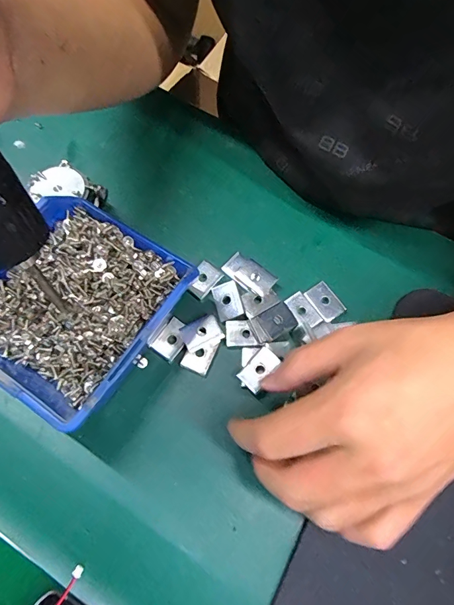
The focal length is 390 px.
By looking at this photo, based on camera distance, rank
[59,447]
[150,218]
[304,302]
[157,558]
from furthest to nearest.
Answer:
[150,218] > [304,302] > [59,447] > [157,558]

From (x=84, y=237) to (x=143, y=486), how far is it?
0.165m

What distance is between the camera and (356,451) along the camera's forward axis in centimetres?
16.5

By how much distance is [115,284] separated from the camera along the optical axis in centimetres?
24.9

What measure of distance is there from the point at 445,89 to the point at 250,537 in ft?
0.875

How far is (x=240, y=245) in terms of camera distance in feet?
1.025

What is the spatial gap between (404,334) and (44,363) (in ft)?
0.698

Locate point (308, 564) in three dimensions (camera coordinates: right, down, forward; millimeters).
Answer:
(49, 156, 231)

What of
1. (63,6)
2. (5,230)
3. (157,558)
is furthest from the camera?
(157,558)

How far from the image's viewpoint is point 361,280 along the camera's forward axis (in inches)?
11.93

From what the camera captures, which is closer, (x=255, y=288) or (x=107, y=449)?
(x=107, y=449)

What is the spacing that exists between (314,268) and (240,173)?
0.111 metres

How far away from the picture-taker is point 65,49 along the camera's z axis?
193 millimetres

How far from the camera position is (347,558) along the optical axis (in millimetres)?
232

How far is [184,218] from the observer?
0.324 meters

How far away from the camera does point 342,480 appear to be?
17.1 cm

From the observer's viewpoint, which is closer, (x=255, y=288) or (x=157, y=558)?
(x=157, y=558)

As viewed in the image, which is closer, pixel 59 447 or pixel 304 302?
pixel 59 447

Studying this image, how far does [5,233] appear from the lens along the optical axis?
0.148 meters

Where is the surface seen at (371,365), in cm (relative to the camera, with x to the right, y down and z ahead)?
(6.6, 2.8, 17.6)

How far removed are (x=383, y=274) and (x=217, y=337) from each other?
14.1 cm

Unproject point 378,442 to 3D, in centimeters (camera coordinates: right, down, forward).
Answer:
(6.3, 5.8, 16.2)

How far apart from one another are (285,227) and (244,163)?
0.075 m
